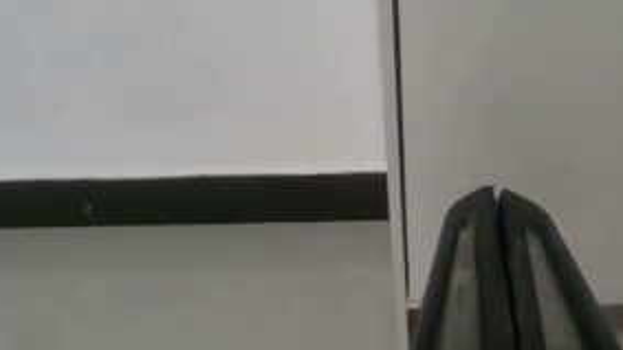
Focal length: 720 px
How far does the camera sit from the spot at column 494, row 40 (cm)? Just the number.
46.9

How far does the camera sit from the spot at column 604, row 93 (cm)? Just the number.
49.0

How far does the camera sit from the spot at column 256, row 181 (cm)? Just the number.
92.8

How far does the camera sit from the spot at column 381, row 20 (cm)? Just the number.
45.7

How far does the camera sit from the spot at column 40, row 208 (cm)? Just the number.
98.9

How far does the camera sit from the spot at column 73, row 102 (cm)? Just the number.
89.8

